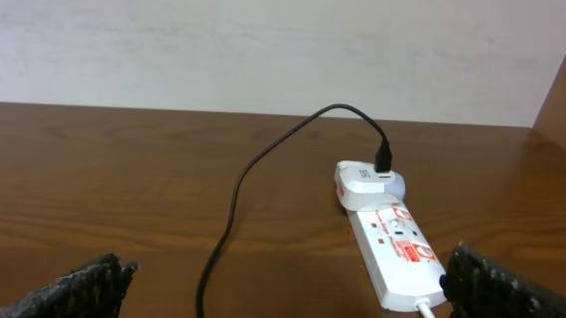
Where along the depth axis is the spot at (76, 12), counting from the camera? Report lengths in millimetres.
517 millimetres.
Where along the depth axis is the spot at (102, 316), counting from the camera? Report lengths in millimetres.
81 millimetres.
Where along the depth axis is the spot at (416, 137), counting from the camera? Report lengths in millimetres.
582 millimetres.
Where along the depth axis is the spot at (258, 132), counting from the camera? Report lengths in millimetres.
546 millimetres.
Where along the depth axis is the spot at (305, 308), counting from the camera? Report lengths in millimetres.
264 millimetres.
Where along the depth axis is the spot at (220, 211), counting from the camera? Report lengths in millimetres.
364 millimetres.
